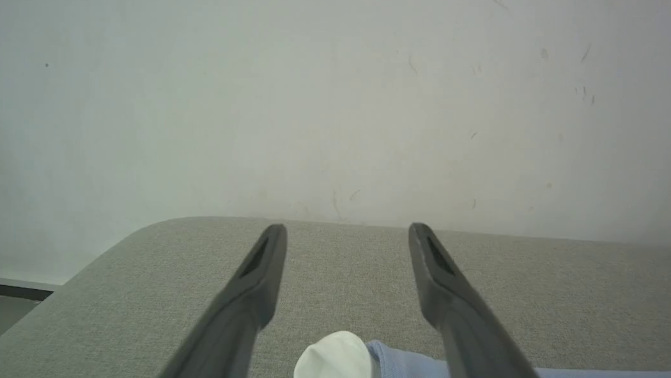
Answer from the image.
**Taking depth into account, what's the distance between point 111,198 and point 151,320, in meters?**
0.495 m

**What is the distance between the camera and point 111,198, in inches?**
26.4 in

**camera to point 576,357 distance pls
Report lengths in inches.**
8.9 in

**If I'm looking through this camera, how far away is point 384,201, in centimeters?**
58.0 cm

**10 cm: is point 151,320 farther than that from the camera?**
yes

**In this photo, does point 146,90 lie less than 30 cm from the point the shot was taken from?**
no

